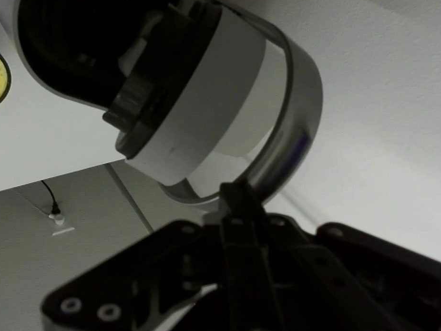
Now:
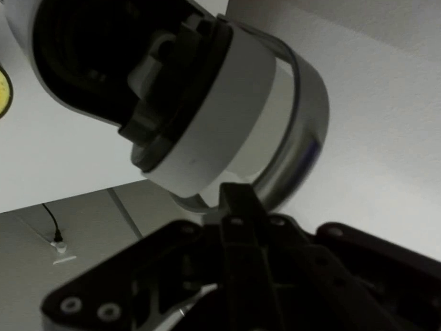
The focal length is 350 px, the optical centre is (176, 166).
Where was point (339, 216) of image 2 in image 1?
[331, 189]
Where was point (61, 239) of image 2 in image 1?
[58, 211]
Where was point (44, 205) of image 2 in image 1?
[42, 181]
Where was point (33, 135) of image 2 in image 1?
[30, 116]
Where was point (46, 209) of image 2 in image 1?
[43, 183]
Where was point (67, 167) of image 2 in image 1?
[65, 146]
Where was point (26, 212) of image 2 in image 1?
[22, 185]
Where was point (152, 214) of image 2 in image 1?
[148, 185]
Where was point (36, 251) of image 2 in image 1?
[35, 223]
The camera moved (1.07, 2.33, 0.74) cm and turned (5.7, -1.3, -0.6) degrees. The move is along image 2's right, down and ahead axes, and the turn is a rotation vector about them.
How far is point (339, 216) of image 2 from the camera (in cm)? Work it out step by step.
Match in image 1: (331, 189)
Lens distortion: small
Without the rotation = (331, 189) rotated by (-5.7, 1.3, 0.6) degrees = (342, 226)
Parallax in y = 226 - 216 = 10 px
Pixels from centre = 226 - 166 = 60 px
Depth = (focal length * move down - pixels from centre * move ahead) / parallax = (350 * 2.33 - 60 * 0.74) / 10 = (815.5 - 44.4) / 10 = 771.1 / 10 = 77.1 cm
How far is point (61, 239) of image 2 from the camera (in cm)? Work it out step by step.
Match in image 1: (58, 211)
Lens distortion: small
Without the rotation = (58, 211) rotated by (-5.7, 1.3, 0.6) degrees = (64, 245)
Parallax in y = 245 - 239 = 6 px, too small to triangulate
Depth by eye: about 110.9 cm
